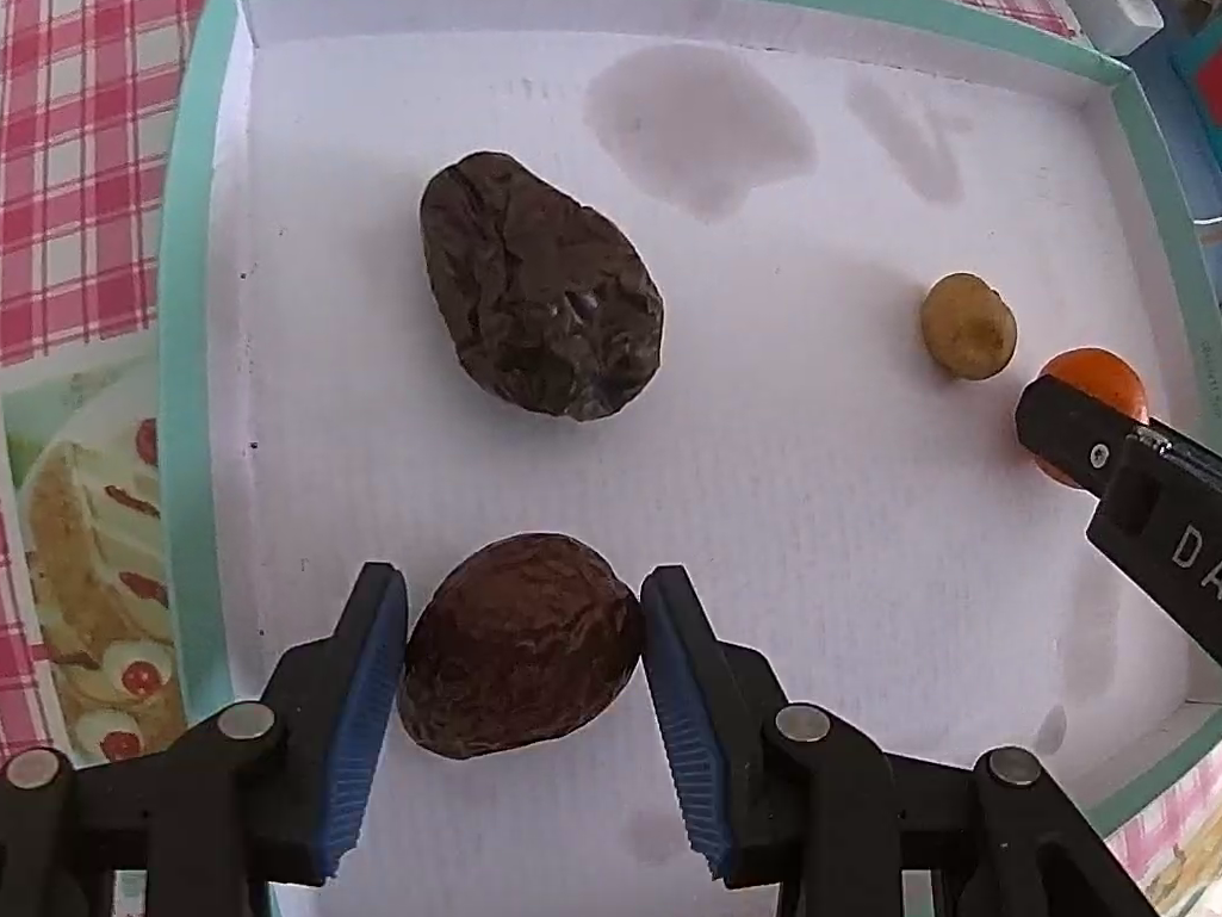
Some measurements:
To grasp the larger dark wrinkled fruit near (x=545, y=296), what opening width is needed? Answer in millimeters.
35 mm
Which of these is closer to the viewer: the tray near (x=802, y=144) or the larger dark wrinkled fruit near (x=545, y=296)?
the larger dark wrinkled fruit
